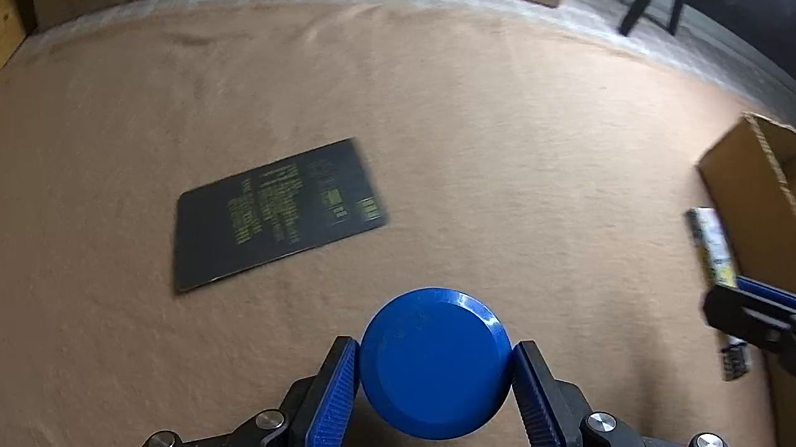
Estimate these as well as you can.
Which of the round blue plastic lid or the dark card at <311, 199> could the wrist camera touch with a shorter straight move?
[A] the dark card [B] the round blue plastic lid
[B] the round blue plastic lid
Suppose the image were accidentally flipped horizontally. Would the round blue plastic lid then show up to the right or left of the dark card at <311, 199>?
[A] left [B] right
[A] left
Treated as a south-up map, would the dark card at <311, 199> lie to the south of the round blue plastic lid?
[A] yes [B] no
[A] yes
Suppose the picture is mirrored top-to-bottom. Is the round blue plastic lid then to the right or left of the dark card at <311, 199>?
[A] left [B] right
[B] right
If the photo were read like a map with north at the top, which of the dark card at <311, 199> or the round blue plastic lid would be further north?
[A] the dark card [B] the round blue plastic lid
[A] the dark card
